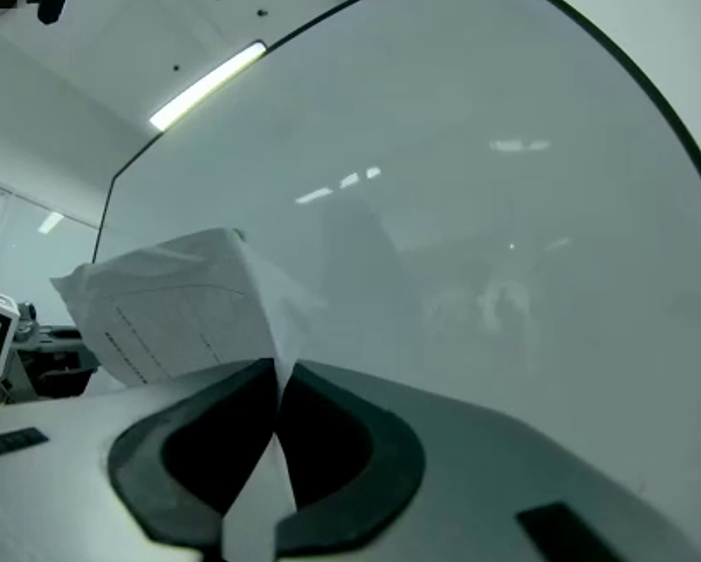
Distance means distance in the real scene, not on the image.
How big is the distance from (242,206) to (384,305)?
9.41 inches

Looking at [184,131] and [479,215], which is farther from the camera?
[184,131]

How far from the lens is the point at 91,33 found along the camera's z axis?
33.37 inches

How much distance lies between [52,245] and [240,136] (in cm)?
303.3

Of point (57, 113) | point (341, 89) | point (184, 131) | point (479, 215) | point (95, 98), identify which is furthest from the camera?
point (95, 98)

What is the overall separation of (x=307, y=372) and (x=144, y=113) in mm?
3524

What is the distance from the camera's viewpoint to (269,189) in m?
0.32

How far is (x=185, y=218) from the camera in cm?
38.3

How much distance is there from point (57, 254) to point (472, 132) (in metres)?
3.36

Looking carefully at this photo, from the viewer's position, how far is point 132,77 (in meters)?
1.47

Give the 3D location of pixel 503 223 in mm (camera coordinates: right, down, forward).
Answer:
(135, -45, 220)

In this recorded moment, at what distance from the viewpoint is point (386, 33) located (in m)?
0.29

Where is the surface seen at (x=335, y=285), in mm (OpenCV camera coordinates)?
(-15, 4, 265)

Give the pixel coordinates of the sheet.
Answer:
(179,309)

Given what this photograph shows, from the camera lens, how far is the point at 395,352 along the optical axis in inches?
9.26

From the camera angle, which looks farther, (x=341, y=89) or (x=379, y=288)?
(x=341, y=89)

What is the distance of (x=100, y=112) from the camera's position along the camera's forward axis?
5.266 feet

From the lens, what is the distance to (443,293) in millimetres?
230
